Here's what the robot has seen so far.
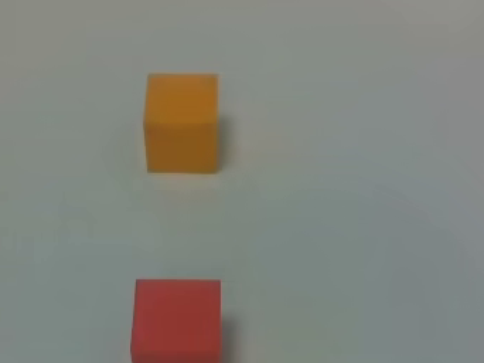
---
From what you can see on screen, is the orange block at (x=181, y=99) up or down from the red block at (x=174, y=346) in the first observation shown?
up
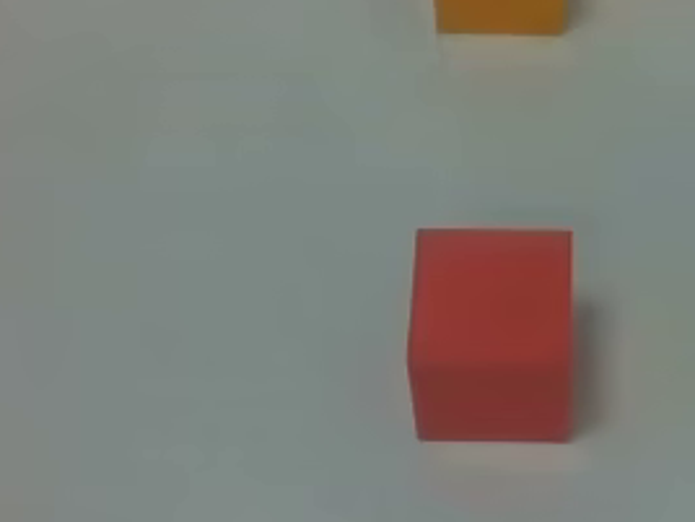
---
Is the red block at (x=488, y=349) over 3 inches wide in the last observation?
no
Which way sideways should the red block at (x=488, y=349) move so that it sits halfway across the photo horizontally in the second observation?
left
